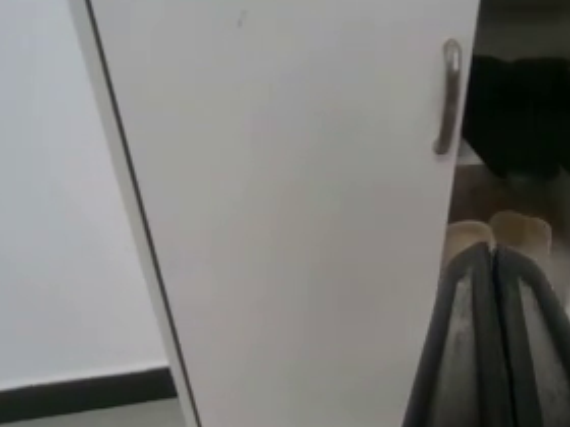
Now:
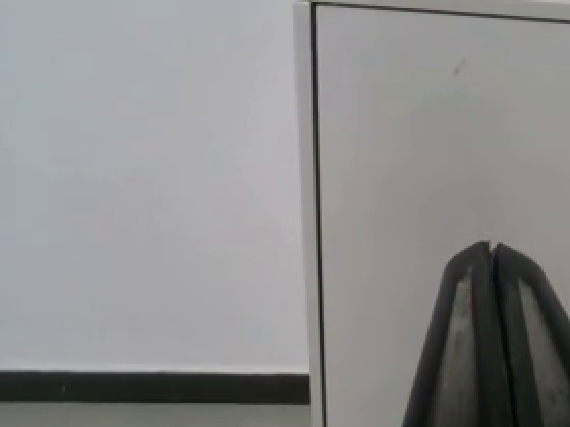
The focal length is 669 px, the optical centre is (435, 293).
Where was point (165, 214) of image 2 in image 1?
[0, 218]
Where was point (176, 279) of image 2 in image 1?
[24, 285]
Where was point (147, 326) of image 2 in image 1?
[3, 340]
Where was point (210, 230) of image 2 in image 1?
[52, 229]
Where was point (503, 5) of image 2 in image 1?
out of view
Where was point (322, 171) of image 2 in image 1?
[129, 135]
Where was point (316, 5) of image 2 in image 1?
out of view
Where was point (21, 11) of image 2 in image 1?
out of view
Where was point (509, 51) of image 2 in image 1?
out of view
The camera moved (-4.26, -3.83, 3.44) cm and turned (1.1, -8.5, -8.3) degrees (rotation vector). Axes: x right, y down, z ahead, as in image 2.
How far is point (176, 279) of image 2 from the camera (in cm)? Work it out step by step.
Same point in image 1: (24, 285)
Lens distortion: small
With the camera's turn undone = (24, 285) rotated by (-1.1, 8.5, 8.3) degrees = (154, 250)
Shift in y = 250 − 279 = -29 px
Pixels from centre = 250 − 293 = -43 px
Depth = (focal length × move down − pixels from centre × move ahead) ÷ shift = (669 × (-3.83) − (-43) × 3.44) ÷ (-29) = (-2562.27 − (-147.92)) ÷ (-29) = -2414.35 ÷ (-29) = 83.3 cm
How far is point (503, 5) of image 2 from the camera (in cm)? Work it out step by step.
Same point in image 1: out of view, so can't triangulate
Estimated depth ≈ 33.9 cm
